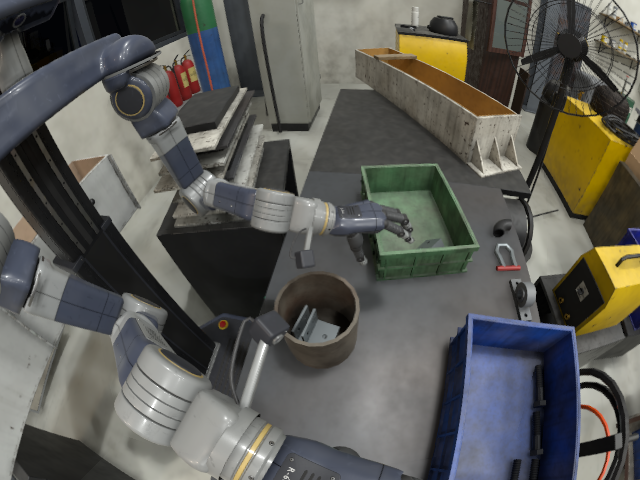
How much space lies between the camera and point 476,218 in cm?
85.9

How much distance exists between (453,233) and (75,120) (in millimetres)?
2433

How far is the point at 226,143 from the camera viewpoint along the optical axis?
812mm

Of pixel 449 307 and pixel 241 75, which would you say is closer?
pixel 449 307

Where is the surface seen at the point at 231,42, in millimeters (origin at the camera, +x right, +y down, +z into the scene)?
(-1259, -2810, 3325)

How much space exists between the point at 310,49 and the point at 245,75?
1.748 meters

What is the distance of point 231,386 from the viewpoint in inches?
8.02

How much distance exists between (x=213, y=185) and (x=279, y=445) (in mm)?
506

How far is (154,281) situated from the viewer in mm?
754

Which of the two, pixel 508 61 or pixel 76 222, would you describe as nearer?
pixel 76 222

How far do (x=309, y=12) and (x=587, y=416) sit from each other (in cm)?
376.0

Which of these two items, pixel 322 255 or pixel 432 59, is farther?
pixel 432 59

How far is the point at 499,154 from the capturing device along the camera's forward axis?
1.001 meters

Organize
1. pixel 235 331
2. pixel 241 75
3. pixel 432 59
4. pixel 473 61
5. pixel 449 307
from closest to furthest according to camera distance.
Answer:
pixel 449 307
pixel 235 331
pixel 432 59
pixel 473 61
pixel 241 75

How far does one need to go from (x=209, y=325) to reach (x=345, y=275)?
2.612 ft

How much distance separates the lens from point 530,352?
54.6cm

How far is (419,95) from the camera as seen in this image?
3.974 ft

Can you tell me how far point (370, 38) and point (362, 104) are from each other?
2.669m

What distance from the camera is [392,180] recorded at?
925 mm

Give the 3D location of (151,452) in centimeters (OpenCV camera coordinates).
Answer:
(-84.6, 106.7, 100.2)

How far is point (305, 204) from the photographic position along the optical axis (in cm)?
46.9

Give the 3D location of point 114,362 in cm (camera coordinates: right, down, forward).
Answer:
(-123.9, 73.9, 133.1)

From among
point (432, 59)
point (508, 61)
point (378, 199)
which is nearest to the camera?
point (378, 199)
